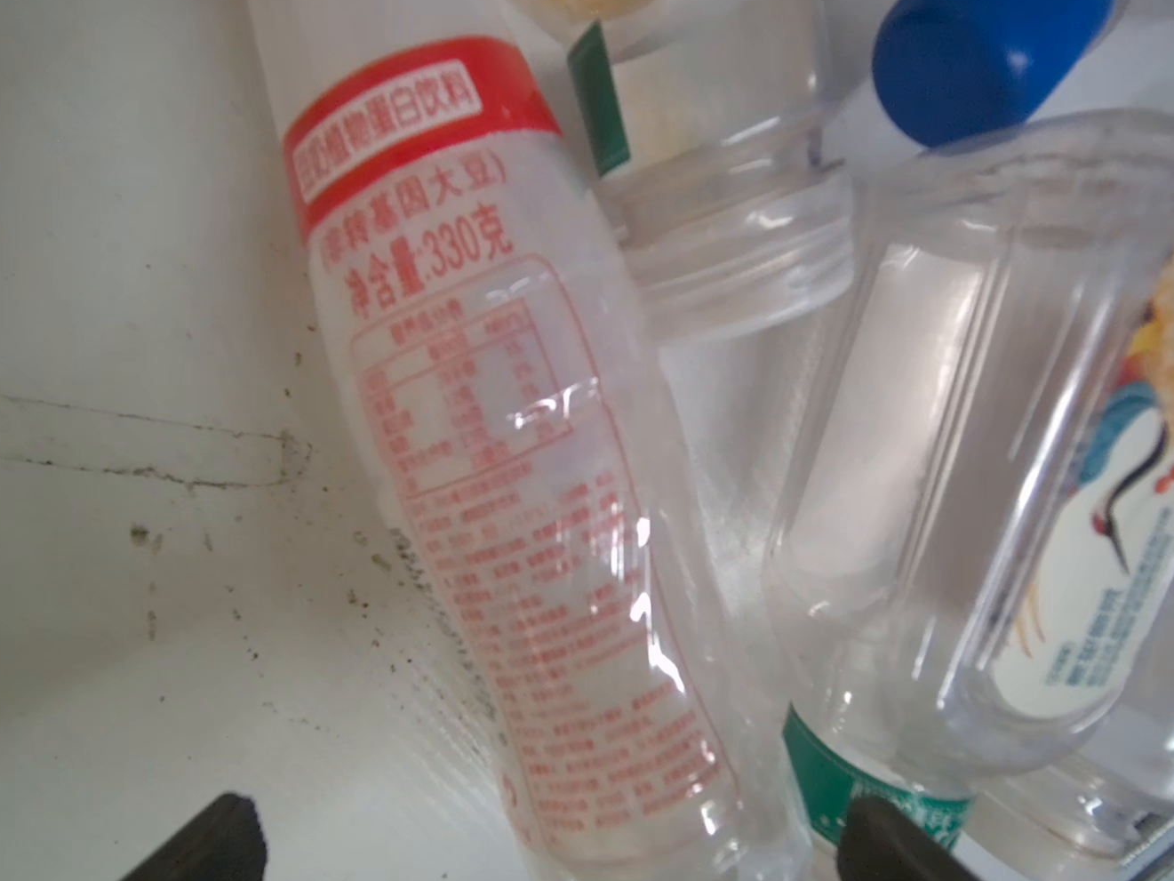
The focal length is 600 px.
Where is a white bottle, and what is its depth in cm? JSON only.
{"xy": [493, 364], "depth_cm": 8.1}
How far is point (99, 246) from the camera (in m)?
0.114
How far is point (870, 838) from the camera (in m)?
0.087
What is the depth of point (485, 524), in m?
0.086
